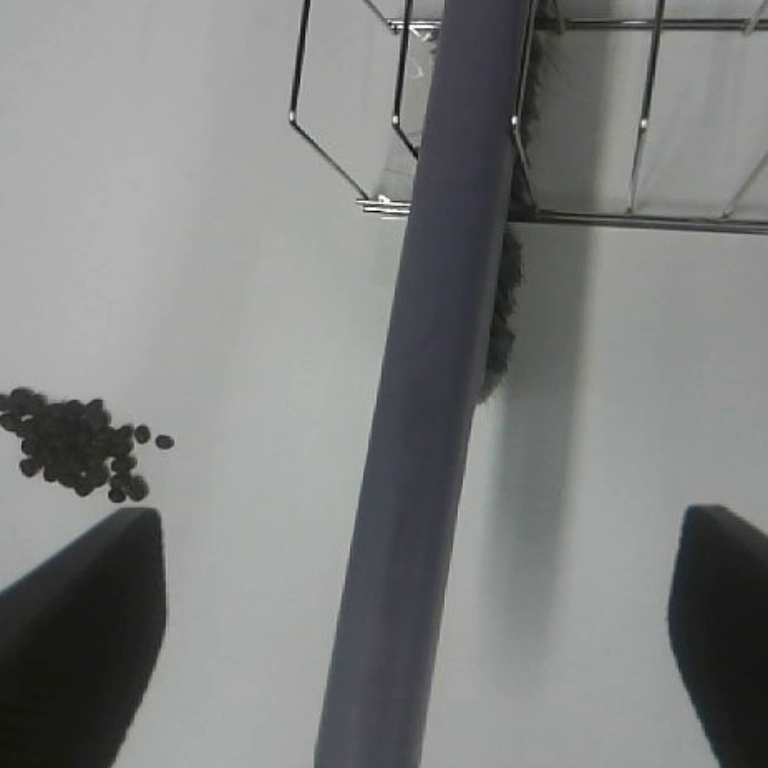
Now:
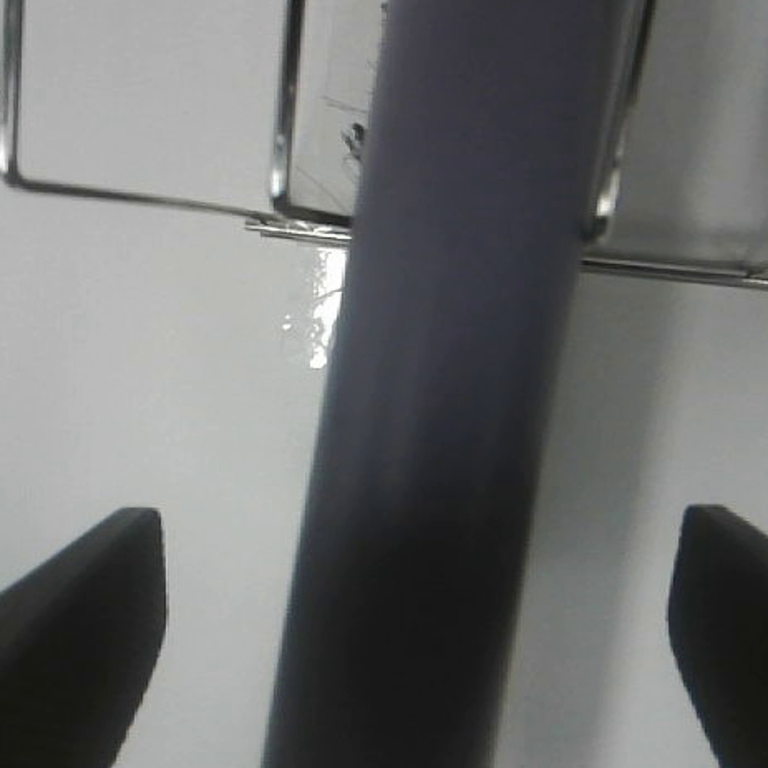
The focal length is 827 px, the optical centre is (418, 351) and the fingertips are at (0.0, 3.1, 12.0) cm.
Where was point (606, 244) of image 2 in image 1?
[548, 208]
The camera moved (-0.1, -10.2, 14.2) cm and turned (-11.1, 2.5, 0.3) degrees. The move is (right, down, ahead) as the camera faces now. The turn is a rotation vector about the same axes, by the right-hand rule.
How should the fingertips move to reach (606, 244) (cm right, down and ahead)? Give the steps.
Match in image 1: (548, 208)
Lens distortion: small
With the camera's turn undone = (548, 208) rotated by (11.1, -2.5, -0.3) degrees = (516, 36)
Shift in y = 36 - 244 = -208 px
Pixels from centre = 36 - 351 = -315 px
Depth = (focal length * move down - pixels from centre * move ahead) / shift = (827 * (-10.2) - (-315) * 14.2) / (-208) = (-8435.4 - (-4473)) / (-208) = -3962.4 / (-208) = 19.1 cm
Right of the camera = (x - centre x) * depth / focal length = (606 - 418) * 19.1 / 827 = 4.3 cm
Down from the camera = (y - centre y) * depth / focal length = (244 - 351) * 19.1 / 827 = -2.5 cm
From the fingertips = (right, down, depth) - fingertips = (4.3, -2.5, 19.1) - (0.0, 3.1, 12.0) = (4.3, -5.6, 7.1) cm
If I closed now, would that point be between the fingertips? no
